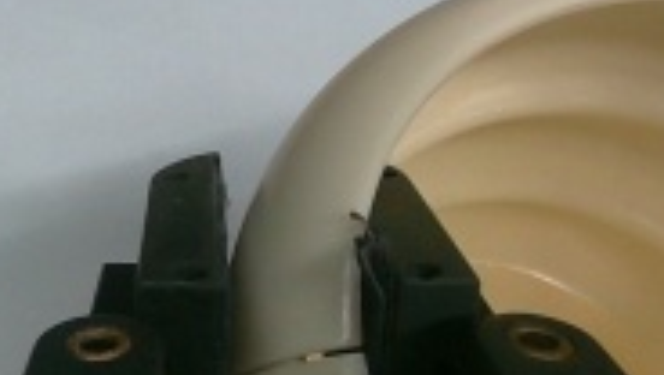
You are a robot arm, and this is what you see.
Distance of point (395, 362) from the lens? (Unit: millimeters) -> Roughly 76 millimeters from the viewpoint.
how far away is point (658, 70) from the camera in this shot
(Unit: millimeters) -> It's about 144 millimeters away.
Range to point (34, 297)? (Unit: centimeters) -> Point (34, 297) sits about 18.4 centimeters away.
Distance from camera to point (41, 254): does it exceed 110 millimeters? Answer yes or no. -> Yes.
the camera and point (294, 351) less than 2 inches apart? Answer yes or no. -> No.
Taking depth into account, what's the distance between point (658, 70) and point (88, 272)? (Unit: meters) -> About 0.132 meters.
